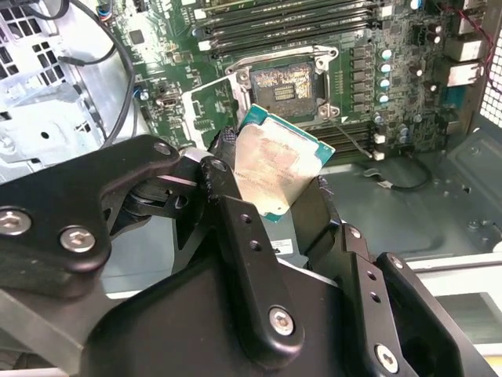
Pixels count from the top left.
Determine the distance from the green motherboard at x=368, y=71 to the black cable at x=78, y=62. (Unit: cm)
27.0
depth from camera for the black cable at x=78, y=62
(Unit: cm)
28.9
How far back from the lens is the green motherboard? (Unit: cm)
28.3
